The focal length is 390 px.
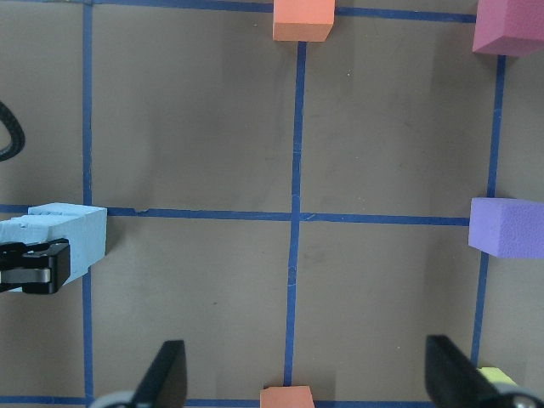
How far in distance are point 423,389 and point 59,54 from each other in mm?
601

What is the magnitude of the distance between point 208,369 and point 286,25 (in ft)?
1.35

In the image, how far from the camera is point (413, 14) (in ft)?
1.49

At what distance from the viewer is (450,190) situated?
1.571ft

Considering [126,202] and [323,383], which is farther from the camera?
[323,383]

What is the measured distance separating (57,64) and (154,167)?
0.515 feet

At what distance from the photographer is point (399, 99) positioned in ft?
1.52

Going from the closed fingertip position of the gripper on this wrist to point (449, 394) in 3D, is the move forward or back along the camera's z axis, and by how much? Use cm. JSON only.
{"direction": "back", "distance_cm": 3.3}

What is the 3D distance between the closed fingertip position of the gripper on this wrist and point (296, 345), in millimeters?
353

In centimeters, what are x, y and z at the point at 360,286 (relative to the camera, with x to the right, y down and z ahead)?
(10.4, 10.6, 48.7)

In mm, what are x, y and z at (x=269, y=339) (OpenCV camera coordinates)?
(-10, 172, 489)

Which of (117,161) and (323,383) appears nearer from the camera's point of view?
(117,161)

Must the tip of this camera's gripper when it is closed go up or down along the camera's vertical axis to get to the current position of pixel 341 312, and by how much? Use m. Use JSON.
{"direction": "down", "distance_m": 0.078}

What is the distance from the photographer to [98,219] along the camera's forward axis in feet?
1.44

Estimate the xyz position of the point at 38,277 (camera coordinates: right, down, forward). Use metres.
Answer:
(-0.176, 0.056, 0.289)

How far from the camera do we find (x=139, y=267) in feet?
1.55

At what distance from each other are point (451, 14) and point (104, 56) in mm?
403

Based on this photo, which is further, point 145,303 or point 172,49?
point 145,303

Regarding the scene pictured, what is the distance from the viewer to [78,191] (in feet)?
1.51

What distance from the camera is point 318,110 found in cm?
46.2

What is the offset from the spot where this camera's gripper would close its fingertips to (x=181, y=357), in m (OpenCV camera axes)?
(-0.044, -0.005, -0.022)

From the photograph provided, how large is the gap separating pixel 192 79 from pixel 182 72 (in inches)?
0.54

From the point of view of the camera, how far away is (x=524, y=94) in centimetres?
47.1

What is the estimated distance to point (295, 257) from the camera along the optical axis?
0.48 metres

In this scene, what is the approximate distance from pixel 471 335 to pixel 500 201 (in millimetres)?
179
